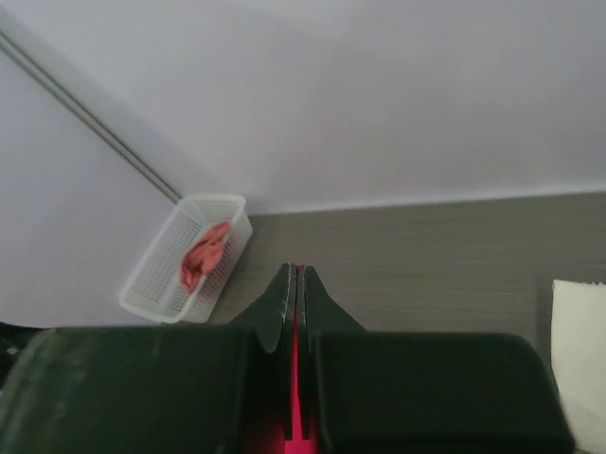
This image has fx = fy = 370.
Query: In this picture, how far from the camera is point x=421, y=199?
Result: ~797 mm
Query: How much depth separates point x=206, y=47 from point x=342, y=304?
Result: ~112 mm
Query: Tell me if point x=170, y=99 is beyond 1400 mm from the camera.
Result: No
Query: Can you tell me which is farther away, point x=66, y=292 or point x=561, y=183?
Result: Point x=66, y=292
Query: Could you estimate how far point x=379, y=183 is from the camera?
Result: ~799 mm
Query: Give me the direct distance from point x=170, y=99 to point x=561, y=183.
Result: ~768 mm
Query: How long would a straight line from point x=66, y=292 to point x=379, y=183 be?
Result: ~739 mm
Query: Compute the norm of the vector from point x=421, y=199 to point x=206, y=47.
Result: ~515 mm
